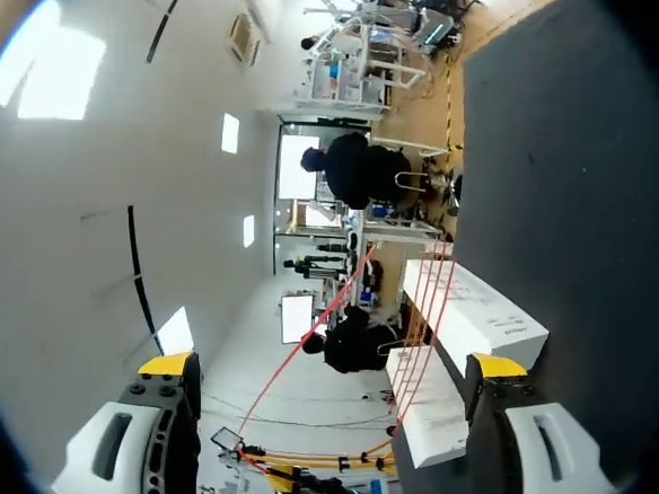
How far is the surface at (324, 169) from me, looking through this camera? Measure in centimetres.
Maybe 169.6 cm.

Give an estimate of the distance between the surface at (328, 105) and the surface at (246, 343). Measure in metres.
Looks like 4.549 m.

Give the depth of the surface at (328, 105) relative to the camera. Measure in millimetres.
Its depth is about 3996 mm.

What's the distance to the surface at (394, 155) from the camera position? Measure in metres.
It's roughly 1.514 m from the lens.

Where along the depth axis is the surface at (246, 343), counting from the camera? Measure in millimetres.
Somewhere near 3555 mm.

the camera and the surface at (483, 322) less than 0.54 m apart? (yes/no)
yes

